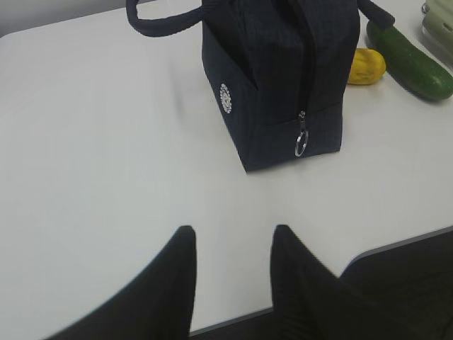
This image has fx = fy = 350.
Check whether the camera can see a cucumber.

Yes

